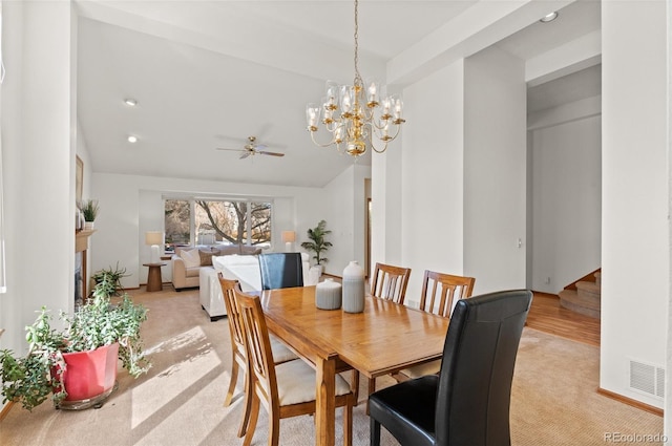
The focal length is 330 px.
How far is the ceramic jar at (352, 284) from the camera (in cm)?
197.1
